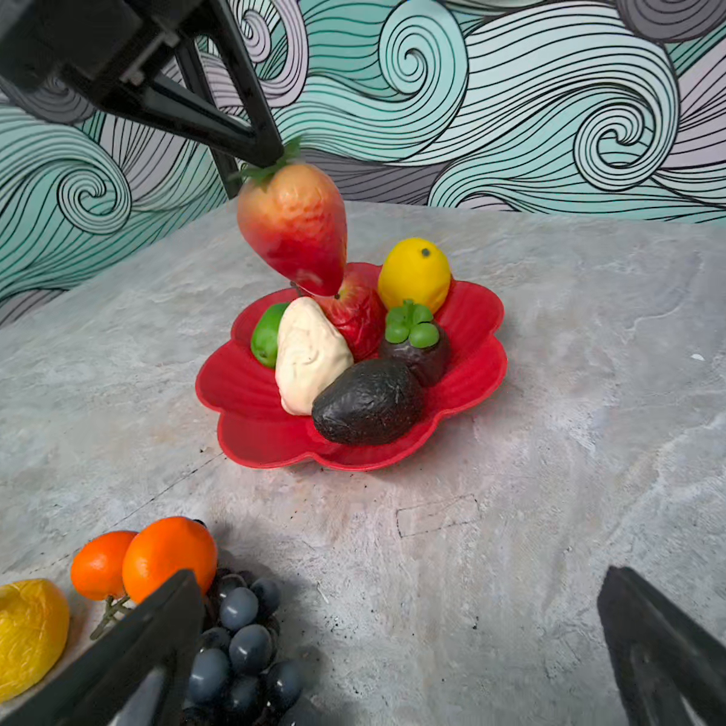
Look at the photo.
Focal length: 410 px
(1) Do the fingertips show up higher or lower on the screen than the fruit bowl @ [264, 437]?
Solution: lower
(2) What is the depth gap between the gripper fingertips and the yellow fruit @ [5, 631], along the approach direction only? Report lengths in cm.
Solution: 7.0 centimeters
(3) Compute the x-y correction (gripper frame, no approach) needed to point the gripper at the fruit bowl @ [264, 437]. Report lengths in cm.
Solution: left 9.8 centimeters; down 9.8 centimeters
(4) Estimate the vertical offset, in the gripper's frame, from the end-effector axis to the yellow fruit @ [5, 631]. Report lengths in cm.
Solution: down 12.6 centimeters
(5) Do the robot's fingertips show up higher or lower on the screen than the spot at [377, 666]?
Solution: higher
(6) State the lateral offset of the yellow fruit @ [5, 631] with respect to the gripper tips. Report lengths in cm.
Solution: left 20.3 centimeters
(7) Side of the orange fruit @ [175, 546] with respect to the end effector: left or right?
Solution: left
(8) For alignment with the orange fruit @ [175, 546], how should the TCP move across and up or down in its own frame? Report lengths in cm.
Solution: left 11.1 centimeters; down 8.3 centimeters
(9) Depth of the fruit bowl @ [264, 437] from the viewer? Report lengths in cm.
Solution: 30.3 centimeters
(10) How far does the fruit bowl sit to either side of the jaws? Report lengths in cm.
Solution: left 9.8 centimeters
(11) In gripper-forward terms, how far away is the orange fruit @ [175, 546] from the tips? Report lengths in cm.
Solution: 8.2 centimeters
